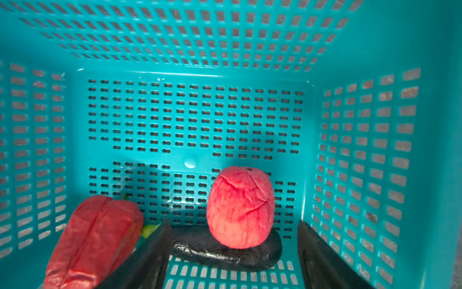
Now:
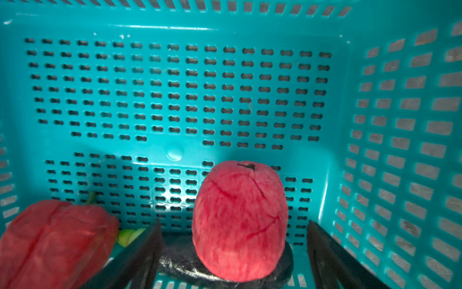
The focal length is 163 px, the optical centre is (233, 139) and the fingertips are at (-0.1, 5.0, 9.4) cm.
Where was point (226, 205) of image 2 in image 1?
[232, 192]
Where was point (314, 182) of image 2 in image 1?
[296, 185]
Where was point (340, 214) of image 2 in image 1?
[316, 208]
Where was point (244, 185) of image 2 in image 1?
[244, 179]
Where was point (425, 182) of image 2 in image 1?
[376, 181]
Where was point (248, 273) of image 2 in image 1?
[247, 239]
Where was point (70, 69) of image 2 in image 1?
[118, 100]
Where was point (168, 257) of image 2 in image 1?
[185, 242]
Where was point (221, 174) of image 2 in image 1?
[228, 172]
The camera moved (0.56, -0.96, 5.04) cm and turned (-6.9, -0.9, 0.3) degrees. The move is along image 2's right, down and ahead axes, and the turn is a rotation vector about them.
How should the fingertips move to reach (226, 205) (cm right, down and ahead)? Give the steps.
Match in image 1: (232, 192)
Lens distortion: small
With the camera's turn undone = (232, 192) rotated by (6.9, 0.9, -0.3) degrees = (235, 171)
Parallax in y = 171 - 205 = -34 px
Pixels from centre = 171 - 139 = 32 px
Depth = (focal length * move down - pixels from centre * move ahead) / parallax = (163 * (-0.96) - 32 * 5.04) / (-34) = (-156.48 - 161.28) / (-34) = -317.76 / (-34) = 9.3 cm
Right of the camera: about -0.4 cm
Down from the camera: about 3.6 cm
From the fingertips = (right, down, depth) - fingertips = (-0.4, 3.6, 9.3) - (-0.1, 5.0, 9.4) = (-0.3, -1.4, -0.1) cm
Would the fingertips close on that exact spot? maybe
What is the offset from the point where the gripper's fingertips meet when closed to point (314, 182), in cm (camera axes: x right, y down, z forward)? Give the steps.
Match in image 1: (296, 185)
Lens distortion: small
With the camera's turn undone = (296, 185) rotated by (6.9, 0.9, -0.3) degrees = (297, 164)
Parallax in y = 164 - 182 = -18 px
Pixels from centre = 164 - 139 = 25 px
Depth = (focal length * move down - pixels from centre * move ahead) / parallax = (163 * (-0.96) - 25 * 5.04) / (-18) = (-156.48 - 126) / (-18) = -282.48 / (-18) = 15.7 cm
Right of the camera: about 7.8 cm
Down from the camera: about 3.9 cm
From the fingertips = (right, down, depth) - fingertips = (7.8, 3.9, 15.7) - (-0.1, 5.0, 9.4) = (7.9, -1.1, 6.3) cm
Would the fingertips close on that exact spot? no
